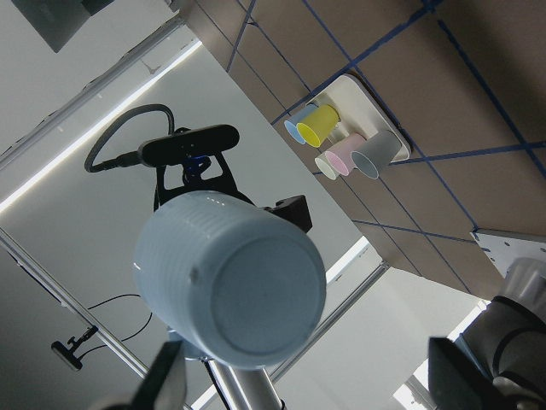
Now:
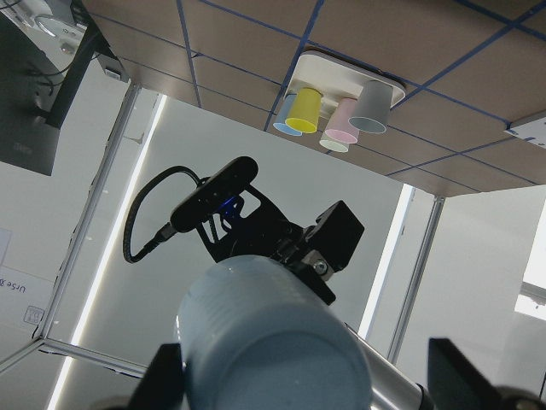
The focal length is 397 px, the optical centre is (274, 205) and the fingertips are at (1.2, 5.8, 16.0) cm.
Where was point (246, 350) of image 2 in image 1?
[244, 246]
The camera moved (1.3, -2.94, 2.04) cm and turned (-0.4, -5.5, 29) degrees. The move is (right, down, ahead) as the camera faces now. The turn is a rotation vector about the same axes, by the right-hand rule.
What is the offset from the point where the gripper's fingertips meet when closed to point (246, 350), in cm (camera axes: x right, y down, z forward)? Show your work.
Same point in image 1: (244, 246)
Lens distortion: small
Without the rotation = (244, 246) rotated by (0.4, 5.5, -29) degrees = (303, 243)
Parallax in y = 243 - 350 = -107 px
Pixels from centre = 243 - 205 = 38 px
Depth = (focal length × move down - pixels from centre × move ahead) / parallax = (397 × (-2.94) - 38 × 2.04) / (-107) = (-1167.18 - 77.52) / (-107) = -1244.7 / (-107) = 11.6 cm
Right of the camera = (x - centre x) × depth / focal length = (246 - 274) × 11.6 / 397 = -0.8 cm
Down from the camera = (y - centre y) × depth / focal length = (350 - 205) × 11.6 / 397 = 4.2 cm
Offset = (right, down, depth) - fingertips = (-0.8, 4.2, 11.6) - (1.2, 5.8, 16.0) = (-2.0, -1.6, -4.4) cm
Between the fingers? no
